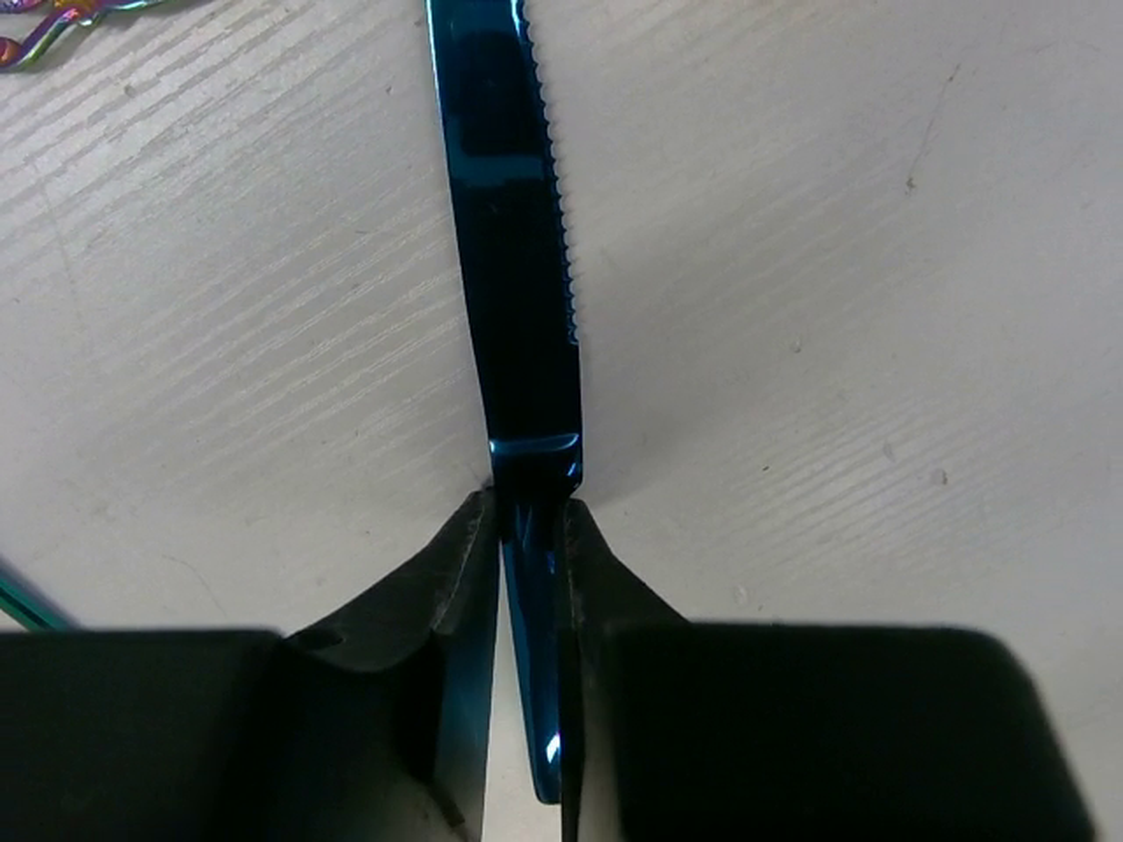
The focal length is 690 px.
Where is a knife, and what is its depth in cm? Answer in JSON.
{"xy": [488, 95], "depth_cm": 11.1}
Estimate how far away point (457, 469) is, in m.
0.144
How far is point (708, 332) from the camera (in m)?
0.135
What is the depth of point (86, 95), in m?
0.108
